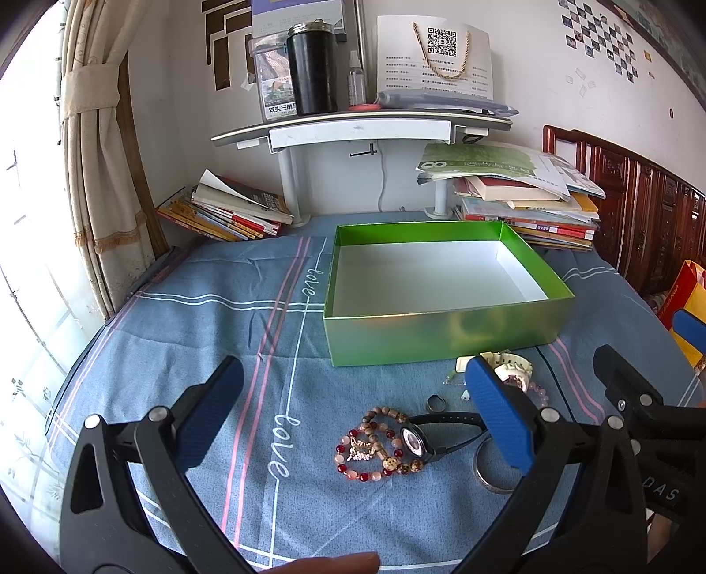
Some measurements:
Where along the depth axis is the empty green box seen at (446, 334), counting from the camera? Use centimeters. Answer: 25.1 centimeters.
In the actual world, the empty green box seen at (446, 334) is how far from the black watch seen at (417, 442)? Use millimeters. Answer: 109 millimeters.
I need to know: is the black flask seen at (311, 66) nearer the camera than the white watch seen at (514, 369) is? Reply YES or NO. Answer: NO.
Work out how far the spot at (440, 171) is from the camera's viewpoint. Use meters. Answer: 0.383 meters.
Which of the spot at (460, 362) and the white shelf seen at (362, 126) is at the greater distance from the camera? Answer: The white shelf seen at (362, 126).
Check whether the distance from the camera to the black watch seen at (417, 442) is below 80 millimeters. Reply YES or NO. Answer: NO.
